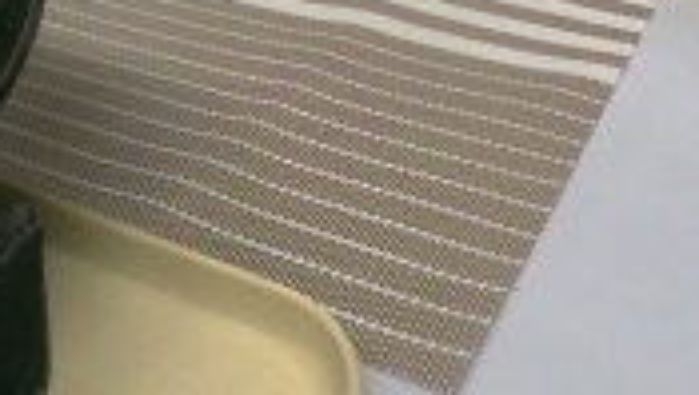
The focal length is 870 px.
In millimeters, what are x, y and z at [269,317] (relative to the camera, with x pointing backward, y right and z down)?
(-214, -20, 30)

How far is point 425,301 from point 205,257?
2.30 inches

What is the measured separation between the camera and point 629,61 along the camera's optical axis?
32.4 centimetres

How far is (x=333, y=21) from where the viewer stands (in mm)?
349

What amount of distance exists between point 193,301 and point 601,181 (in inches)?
5.08

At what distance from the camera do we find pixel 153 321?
0.220 m

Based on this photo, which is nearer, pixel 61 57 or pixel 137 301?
pixel 137 301

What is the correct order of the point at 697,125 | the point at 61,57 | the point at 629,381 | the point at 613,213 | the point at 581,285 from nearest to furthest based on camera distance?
1. the point at 629,381
2. the point at 581,285
3. the point at 613,213
4. the point at 697,125
5. the point at 61,57

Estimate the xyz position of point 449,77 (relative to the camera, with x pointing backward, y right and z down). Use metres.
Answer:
(-0.314, 0.035, -0.043)

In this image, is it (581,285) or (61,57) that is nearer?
(581,285)

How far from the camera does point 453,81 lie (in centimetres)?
31.3

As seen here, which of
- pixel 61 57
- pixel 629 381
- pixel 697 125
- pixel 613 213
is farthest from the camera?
pixel 61 57

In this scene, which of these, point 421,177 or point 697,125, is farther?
point 697,125

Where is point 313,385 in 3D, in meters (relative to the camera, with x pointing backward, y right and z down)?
(-0.202, -0.009, 0.044)

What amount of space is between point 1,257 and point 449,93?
9.42 inches

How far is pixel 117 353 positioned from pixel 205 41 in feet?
0.521

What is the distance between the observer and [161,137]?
287mm

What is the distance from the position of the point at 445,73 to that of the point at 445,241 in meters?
0.091

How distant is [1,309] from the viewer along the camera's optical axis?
0.265 ft

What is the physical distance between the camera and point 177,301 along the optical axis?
22.5 centimetres

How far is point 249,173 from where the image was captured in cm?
27.2

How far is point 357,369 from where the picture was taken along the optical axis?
0.195 metres

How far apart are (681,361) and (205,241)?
129 mm
